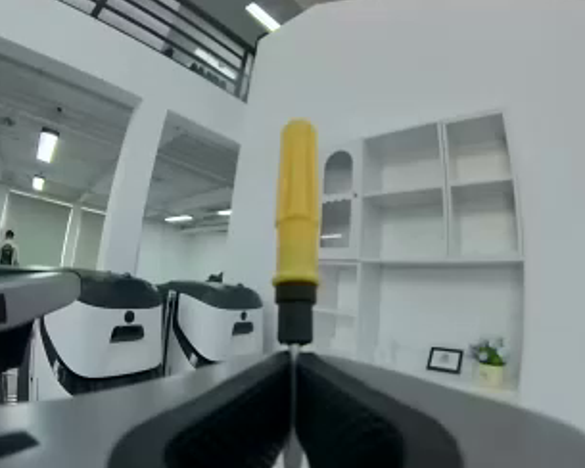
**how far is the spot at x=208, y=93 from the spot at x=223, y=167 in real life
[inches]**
55.0in

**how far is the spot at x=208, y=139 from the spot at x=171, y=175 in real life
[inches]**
80.8in

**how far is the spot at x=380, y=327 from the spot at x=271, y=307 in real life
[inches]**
31.7in

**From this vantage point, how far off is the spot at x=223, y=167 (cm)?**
366.1cm

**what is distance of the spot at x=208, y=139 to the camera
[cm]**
251.9cm

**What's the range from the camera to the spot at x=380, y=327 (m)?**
1.446m

